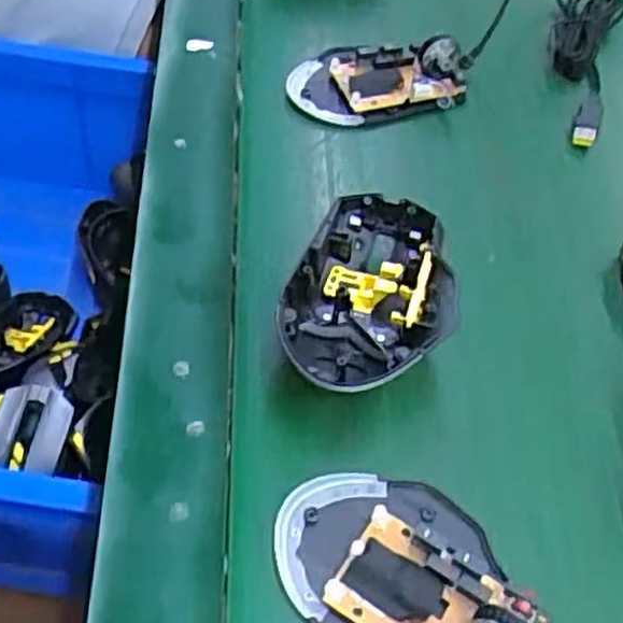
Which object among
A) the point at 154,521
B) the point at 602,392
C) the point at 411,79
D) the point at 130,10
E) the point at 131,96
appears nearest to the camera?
the point at 154,521

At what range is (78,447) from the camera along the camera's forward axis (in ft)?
1.951

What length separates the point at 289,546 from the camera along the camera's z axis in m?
0.328

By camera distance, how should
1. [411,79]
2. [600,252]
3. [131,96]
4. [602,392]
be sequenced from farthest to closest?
1. [131,96]
2. [411,79]
3. [600,252]
4. [602,392]

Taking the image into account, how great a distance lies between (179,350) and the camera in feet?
1.257

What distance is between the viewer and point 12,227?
904mm

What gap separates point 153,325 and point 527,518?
189 mm

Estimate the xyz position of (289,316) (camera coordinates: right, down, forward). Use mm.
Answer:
(-9, 2, 356)

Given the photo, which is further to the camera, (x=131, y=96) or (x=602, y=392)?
(x=131, y=96)

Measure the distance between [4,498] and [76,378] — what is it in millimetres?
147

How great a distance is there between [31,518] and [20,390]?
10.8 centimetres

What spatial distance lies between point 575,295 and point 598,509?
12.3 centimetres

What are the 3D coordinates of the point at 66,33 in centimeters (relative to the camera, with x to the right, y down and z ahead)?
(-24.5, -27.7, 81.0)

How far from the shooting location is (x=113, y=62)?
2.483 feet

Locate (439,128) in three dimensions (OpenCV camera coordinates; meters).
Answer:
(0.077, -0.110, 0.489)

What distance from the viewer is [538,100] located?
505 mm

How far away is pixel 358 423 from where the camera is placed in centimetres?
36.6

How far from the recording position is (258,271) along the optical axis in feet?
1.393

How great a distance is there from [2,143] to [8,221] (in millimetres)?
97

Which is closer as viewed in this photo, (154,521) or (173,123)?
(154,521)

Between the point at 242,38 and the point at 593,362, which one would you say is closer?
the point at 593,362

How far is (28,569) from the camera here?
0.636m

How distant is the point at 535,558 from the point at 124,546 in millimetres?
165
